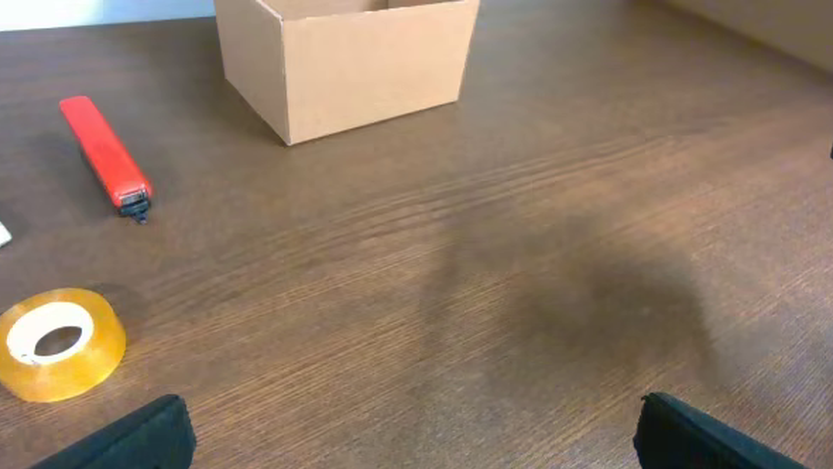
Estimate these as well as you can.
Q1. Is the tape roll still farther away than 5 inches along the line the tool tip is pointing? Reply YES or NO.
A1. NO.

Q2. What distance separates the box at (339, 64) from the camera? Tell me briefly.
A2. About 14.1 inches from the camera.

Q3. Verify: TCP axis passes within 1 inch of the box at (339, 64). Reply YES or NO.
A3. NO.

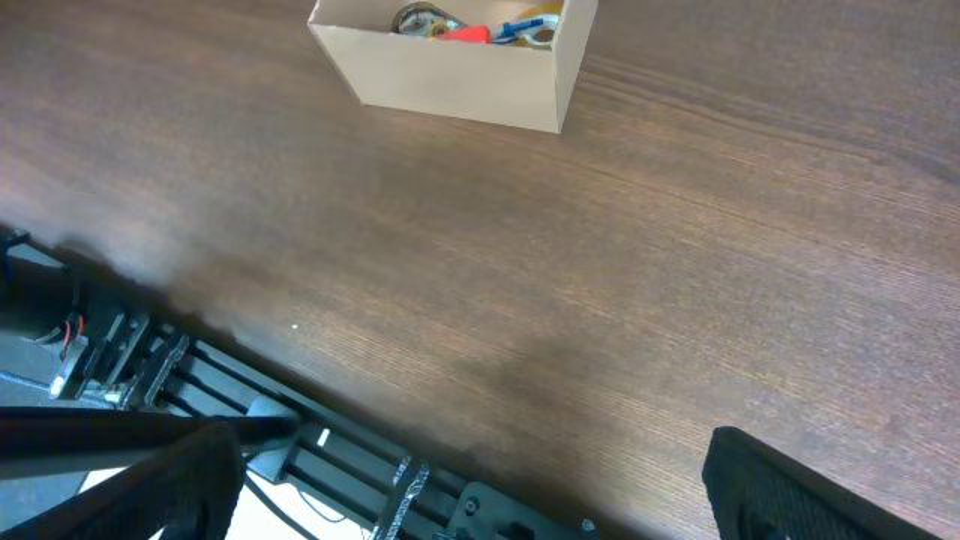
Q4. Is the box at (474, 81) still farther away than 6.2 inches along the line the tool tip is pointing? Reply YES or NO.
A4. YES.

Q5. Verify: TCP axis passes within 0.75 inches of the box. Reply YES or NO.
A5. NO.

